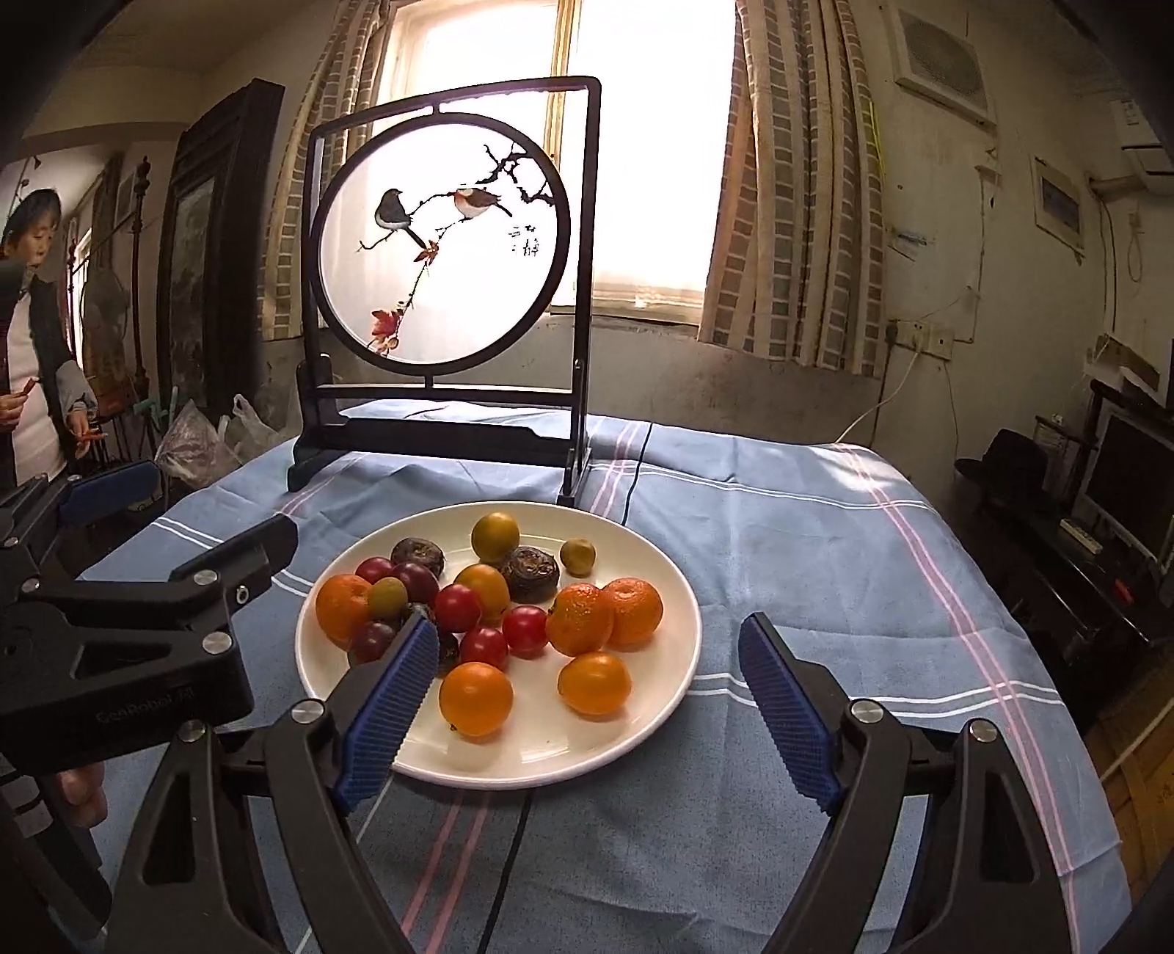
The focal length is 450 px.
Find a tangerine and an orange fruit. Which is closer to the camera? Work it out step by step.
Tangerine: pixel (580, 621), depth ≈ 24.4 cm
Orange fruit: pixel (475, 693), depth ≈ 20.1 cm
Comparison: 20.1 < 24.4
Answer: orange fruit
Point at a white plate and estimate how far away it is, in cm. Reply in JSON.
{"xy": [544, 743], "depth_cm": 21.0}
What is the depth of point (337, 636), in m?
0.239
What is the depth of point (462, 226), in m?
0.390
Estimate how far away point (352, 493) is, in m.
0.447
